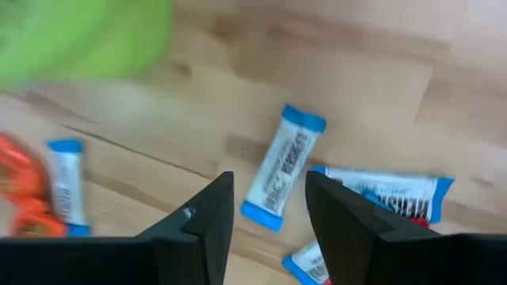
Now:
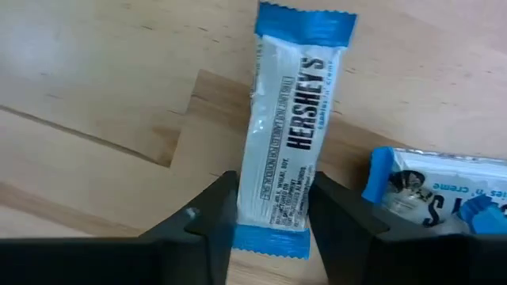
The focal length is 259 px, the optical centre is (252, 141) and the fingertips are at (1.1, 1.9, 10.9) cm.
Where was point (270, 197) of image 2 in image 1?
[266, 192]
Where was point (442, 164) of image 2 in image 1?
[355, 175]
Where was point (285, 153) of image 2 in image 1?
[279, 173]
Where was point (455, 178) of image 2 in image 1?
[360, 181]
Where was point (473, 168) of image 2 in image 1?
[371, 176]
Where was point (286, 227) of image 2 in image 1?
[270, 210]
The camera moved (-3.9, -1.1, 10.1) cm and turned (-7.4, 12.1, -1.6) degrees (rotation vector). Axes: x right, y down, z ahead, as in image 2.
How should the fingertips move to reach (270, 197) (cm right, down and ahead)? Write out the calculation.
Match in image 1: (266, 192)
Lens distortion: small
Corrected for the turn = (266, 192) rotated by (7.4, -12.1, 1.6) degrees = (210, 158)
Shift in x = 210 - 270 = -60 px
Pixels from centre = 210 - 252 = -42 px
Depth = (focal length × move right - pixels from centre × move ahead) / shift = (259 × (-3.9) - (-42) × 10.1) / (-60) = (-1010.1 - (-424.2)) / (-60) = -585.9 / (-60) = 9.8 cm
Right of the camera = (x - centre x) × depth / focal length = (270 - 252) × 9.8 / 259 = 0.7 cm
Down from the camera = (y - centre y) × depth / focal length = (197 - 141) × 9.8 / 259 = 2.1 cm
Offset = (right, down, depth) - fingertips = (0.7, 2.1, 9.8) - (1.1, 1.9, 10.9) = (-0.4, 0.2, -1.1) cm
Between the fingers? yes
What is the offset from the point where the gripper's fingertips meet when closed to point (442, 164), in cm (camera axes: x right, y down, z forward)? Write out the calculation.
Match in image 1: (355, 175)
Lens distortion: small
Corrected for the turn = (355, 175) rotated by (7.4, -12.1, 1.6) degrees = (295, 142)
Shift in x = 295 - 442 = -147 px
Pixels from centre = 295 - 252 = 43 px
Depth = (focal length × move right - pixels from centre × move ahead) / shift = (259 × (-3.9) - 43 × 10.1) / (-147) = (-1010.1 - 434.3) / (-147) = -1444.4 / (-147) = 9.8 cm
Right of the camera = (x - centre x) × depth / focal length = (442 - 252) × 9.8 / 259 = 7.2 cm
Down from the camera = (y - centre y) × depth / focal length = (164 - 141) × 9.8 / 259 = 0.9 cm
Offset = (right, down, depth) - fingertips = (7.2, 0.9, 9.8) - (1.1, 1.9, 10.9) = (6.1, -1.0, -1.1) cm
Between the fingers? no
